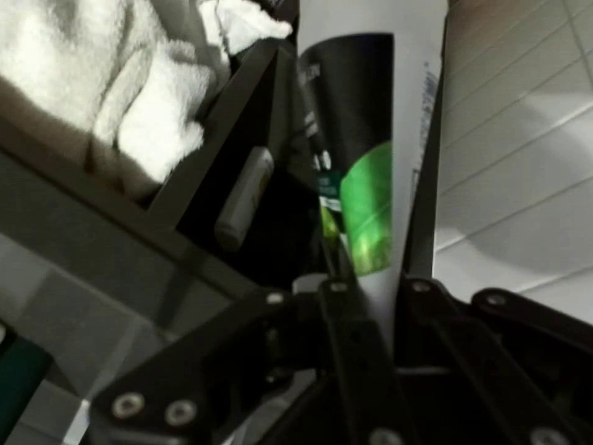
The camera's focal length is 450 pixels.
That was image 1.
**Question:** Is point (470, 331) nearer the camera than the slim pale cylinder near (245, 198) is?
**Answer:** Yes.

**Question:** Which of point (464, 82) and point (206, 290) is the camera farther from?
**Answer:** point (464, 82)

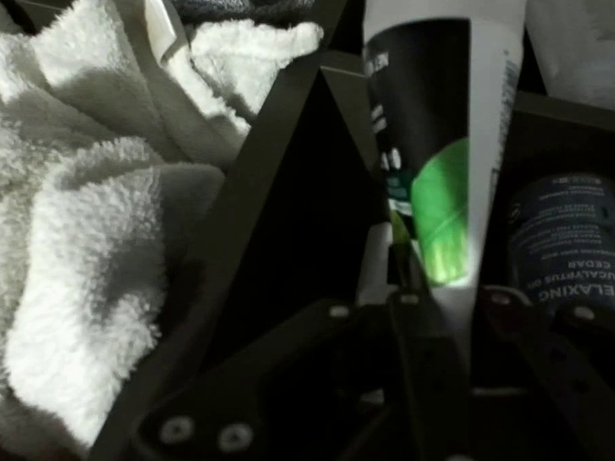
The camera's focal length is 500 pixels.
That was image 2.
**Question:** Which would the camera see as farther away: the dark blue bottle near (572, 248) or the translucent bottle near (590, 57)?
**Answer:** translucent bottle

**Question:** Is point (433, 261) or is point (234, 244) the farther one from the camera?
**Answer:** point (234, 244)

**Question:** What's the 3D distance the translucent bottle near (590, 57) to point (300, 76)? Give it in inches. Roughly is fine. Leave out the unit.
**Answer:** 7

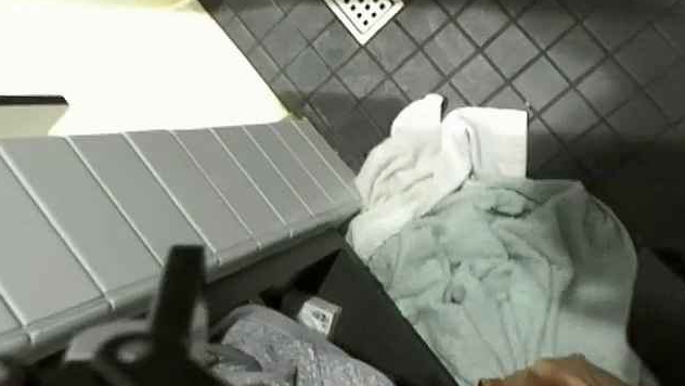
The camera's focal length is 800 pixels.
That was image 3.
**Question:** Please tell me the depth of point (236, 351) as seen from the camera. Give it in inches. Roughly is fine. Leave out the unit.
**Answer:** 26

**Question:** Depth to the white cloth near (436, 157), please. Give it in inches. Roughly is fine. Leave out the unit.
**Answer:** 39

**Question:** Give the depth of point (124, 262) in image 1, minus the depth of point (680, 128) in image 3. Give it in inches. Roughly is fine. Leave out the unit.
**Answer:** -29

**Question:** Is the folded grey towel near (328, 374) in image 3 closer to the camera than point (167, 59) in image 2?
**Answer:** No.

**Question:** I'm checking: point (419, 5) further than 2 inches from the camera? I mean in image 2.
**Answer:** Yes.

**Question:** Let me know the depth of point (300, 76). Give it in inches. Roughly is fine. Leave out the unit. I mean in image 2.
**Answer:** 10

